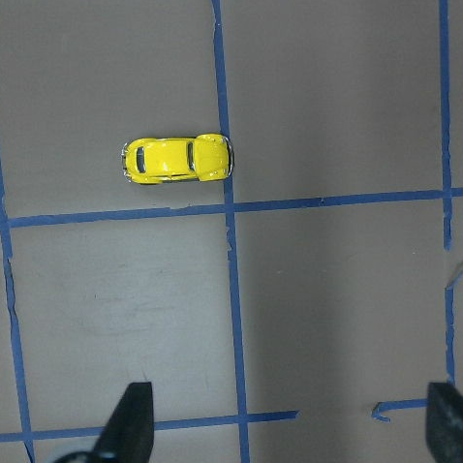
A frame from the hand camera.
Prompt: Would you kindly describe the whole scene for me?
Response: A yellow toy car sits on a plain grey-brown surface marked with a grid of blue lines that look like tape. Some of the lines have gaps or loose ends. Dark shapes, likely the gripper's fingers, show at the bottom left and bottom right edges.

Prompt: What is the longest measurement of the car located at 178,159? Reply in plain English.
Response: The longest measurement of the car located at 178,159 is around 0.111 m.

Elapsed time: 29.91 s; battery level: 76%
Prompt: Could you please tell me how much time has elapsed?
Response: The elapsed time is 29.91 s.

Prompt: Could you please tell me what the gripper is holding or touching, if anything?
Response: The gripper doesn't appear to be holding anything.

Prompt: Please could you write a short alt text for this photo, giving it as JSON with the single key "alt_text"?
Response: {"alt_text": "A yellow toy car on a grey-brown surface divided by blue lines, with dark gripper fingers at the lower edges."}

